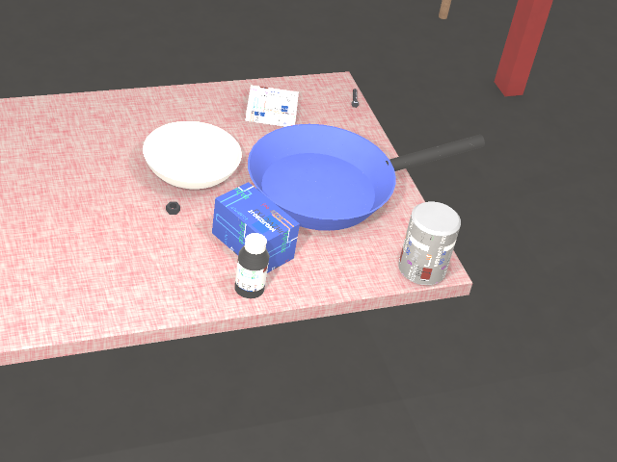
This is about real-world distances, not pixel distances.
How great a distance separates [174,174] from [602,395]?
114.0 cm

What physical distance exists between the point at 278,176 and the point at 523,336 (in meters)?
0.927

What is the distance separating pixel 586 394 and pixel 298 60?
1.329 metres

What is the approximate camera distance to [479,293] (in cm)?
257.6

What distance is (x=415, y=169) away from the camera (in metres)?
2.887

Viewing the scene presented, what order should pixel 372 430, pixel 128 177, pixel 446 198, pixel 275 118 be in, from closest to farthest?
pixel 128 177 < pixel 275 118 < pixel 372 430 < pixel 446 198

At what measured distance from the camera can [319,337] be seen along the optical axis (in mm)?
2406

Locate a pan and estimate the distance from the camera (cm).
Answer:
(333, 172), 183.4 cm

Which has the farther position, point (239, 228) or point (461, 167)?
point (461, 167)

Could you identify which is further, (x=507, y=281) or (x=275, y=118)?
(x=507, y=281)

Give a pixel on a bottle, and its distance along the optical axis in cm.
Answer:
(252, 267), 155.8 cm

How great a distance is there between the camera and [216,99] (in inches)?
76.70

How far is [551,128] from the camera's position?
10.197 ft

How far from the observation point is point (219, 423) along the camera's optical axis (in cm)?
220.1

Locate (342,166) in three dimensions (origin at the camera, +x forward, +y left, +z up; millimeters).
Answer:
(1848, -57, 107)

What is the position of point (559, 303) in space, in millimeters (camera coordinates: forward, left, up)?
(2585, -587, -170)

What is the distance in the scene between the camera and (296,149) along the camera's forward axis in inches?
73.06

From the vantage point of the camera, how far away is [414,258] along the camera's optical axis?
1639 millimetres

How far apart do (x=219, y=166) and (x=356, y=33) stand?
1643 millimetres
